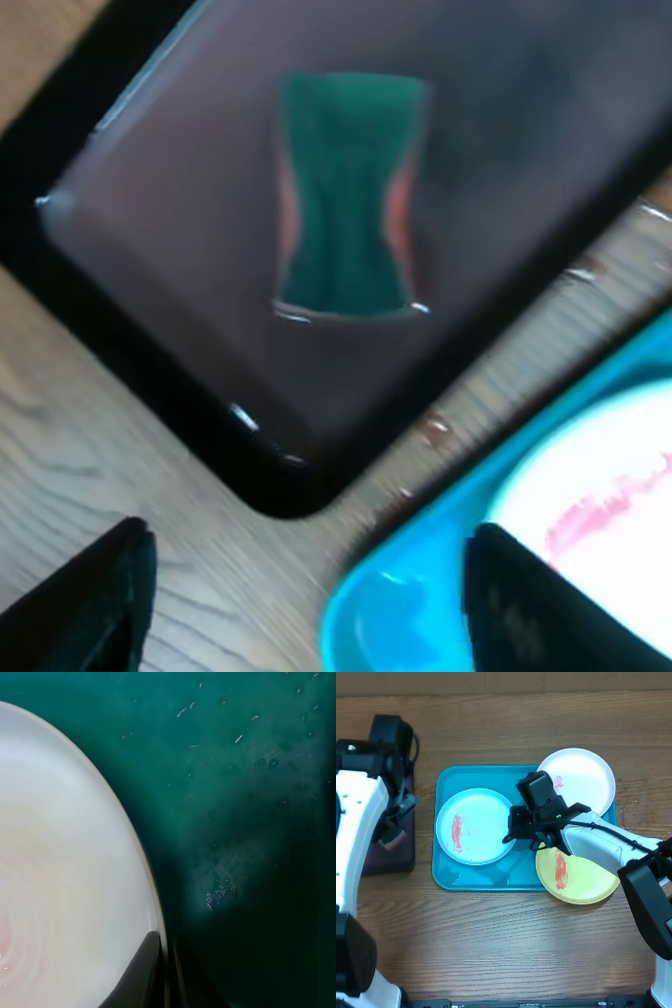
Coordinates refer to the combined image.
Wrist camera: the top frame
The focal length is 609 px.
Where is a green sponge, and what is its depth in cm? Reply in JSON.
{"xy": [350, 196], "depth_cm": 22.7}
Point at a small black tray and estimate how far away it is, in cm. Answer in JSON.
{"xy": [84, 318], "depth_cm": 24.4}
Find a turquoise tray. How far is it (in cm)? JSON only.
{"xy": [420, 579], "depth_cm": 26.8}
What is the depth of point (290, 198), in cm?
23.2
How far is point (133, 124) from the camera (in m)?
0.259
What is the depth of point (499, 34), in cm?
23.9
